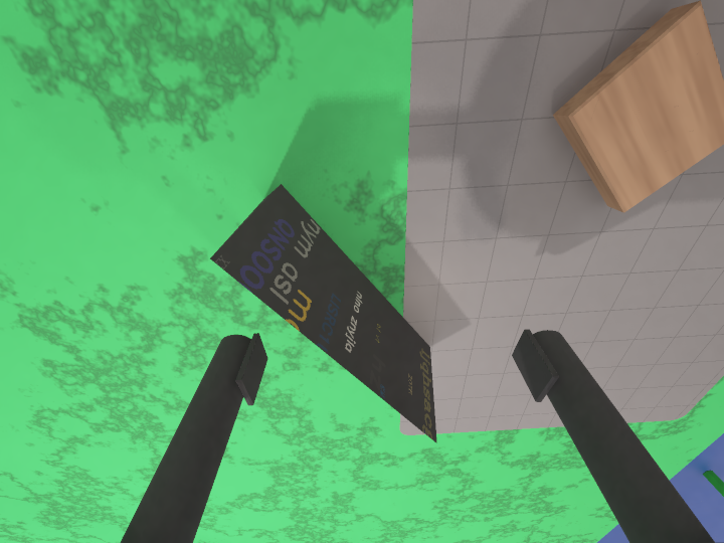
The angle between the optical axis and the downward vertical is 32°.
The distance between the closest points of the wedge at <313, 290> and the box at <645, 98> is 97mm.
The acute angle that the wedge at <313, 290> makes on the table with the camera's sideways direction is 52°.
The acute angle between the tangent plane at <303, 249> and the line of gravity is 11°.
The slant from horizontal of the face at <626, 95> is 0°.
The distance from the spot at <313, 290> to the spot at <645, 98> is 130mm.
